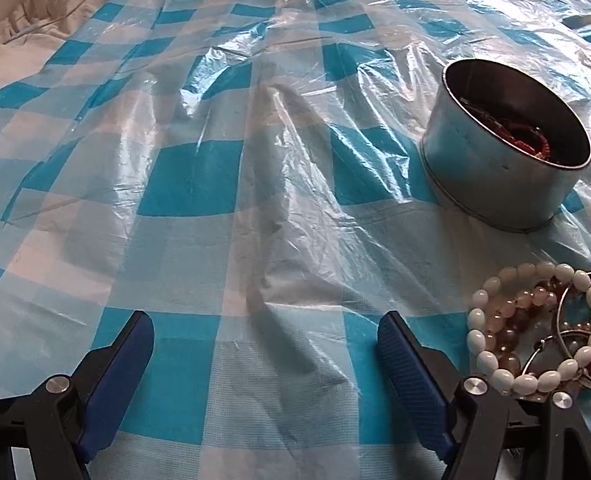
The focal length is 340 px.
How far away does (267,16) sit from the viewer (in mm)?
350

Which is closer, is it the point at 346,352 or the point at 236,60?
the point at 346,352

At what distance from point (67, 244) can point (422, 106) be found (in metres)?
0.230

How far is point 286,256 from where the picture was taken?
14.1cm

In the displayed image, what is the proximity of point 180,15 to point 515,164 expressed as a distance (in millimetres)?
453

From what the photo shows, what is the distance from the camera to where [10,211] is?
142 mm

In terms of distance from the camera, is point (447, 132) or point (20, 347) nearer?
point (20, 347)

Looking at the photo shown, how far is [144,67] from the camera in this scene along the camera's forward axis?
0.256m

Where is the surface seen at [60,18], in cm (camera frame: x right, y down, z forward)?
(-35.5, -34.3, 34.6)

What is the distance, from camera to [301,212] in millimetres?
157

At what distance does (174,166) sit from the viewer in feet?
0.627

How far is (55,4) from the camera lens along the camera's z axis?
37.3 cm

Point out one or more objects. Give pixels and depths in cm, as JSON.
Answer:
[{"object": "blue-checked plastic sheet", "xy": [211, 175], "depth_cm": 18.5}, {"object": "round metal tin", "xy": [504, 165], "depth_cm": 13.1}]

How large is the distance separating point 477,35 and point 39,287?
420 mm

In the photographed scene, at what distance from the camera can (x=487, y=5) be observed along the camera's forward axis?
1.122 feet

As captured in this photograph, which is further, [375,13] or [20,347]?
[375,13]

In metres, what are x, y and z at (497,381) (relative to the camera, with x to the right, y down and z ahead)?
(0.079, 0.055, 0.106)

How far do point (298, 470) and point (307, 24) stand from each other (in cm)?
37.7
